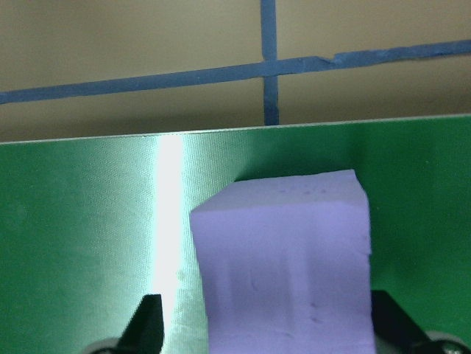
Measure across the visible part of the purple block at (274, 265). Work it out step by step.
True size ≈ 6.3 cm
Edges: (199, 269), (368, 261)
Size in the image = √((368 − 199)² + (269 − 261)²) = 169 px
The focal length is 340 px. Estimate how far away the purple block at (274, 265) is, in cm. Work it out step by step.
Distance from the camera = focal length × true size / size in the image = 340 × 6.3 / 169 = 12.7 cm
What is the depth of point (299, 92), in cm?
22.9
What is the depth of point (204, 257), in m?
0.13
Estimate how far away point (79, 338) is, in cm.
21.1
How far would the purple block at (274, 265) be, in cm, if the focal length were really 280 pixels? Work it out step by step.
Distance from the camera = focal length × true size / size in the image = 280 × 6.3 / 169 = 10.4 cm
